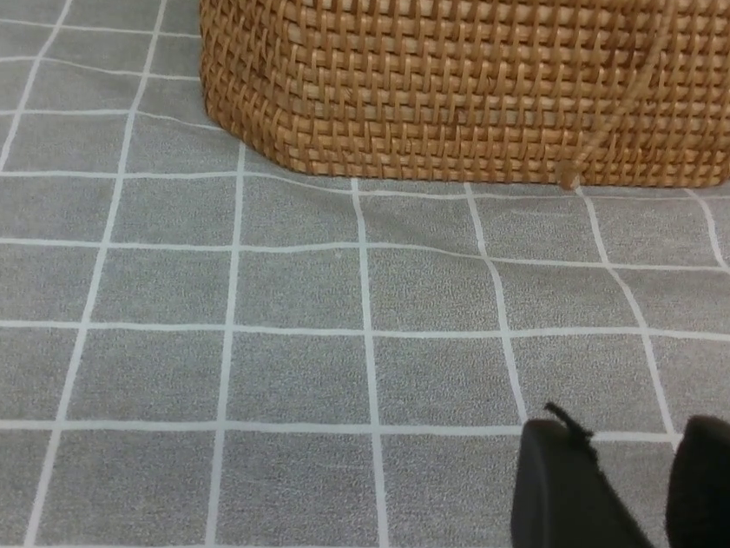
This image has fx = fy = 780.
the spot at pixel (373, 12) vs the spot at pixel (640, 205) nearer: The spot at pixel (373, 12).
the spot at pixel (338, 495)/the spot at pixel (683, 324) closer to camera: The spot at pixel (338, 495).
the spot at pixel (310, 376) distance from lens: 259 mm.
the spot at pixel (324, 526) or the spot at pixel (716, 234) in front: The spot at pixel (324, 526).
